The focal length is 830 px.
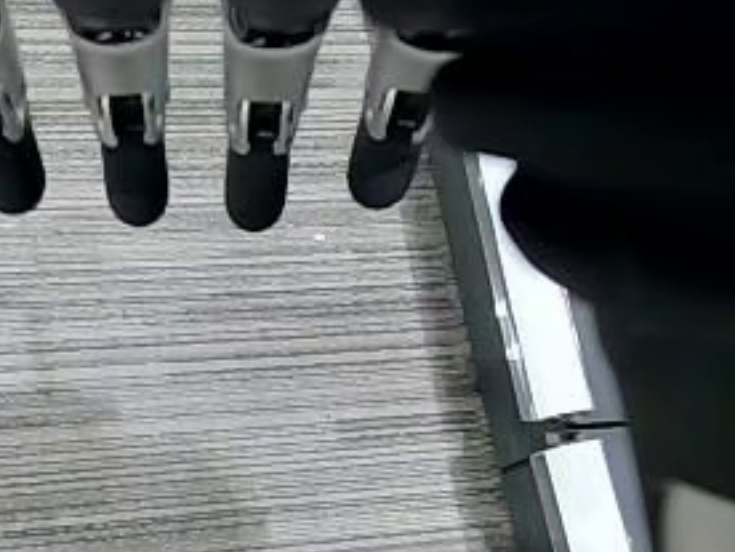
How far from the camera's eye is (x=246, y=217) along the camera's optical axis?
203 mm

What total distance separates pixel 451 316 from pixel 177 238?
228 millimetres

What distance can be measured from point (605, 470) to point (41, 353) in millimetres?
411

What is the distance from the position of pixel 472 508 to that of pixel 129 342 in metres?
0.288

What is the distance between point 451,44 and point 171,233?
0.605 metres

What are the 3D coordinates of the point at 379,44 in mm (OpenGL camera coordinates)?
(1, 31, -123)

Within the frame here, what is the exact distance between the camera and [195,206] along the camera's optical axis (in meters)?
0.671

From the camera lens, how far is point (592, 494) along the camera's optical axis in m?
0.578

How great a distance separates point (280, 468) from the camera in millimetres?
601

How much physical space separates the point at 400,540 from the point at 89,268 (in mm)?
314

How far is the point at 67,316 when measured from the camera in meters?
0.608

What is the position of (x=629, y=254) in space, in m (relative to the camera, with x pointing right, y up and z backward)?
(0.021, 0.001, -0.073)

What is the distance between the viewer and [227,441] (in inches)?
23.59

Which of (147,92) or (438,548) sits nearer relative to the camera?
(147,92)

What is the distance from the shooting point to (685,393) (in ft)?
0.254

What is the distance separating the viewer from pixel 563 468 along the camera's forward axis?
0.583 metres

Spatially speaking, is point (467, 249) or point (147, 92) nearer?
point (147, 92)

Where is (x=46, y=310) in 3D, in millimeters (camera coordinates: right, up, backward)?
(-242, -25, -606)

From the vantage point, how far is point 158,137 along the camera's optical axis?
0.592 feet

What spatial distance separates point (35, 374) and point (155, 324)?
0.319 ft
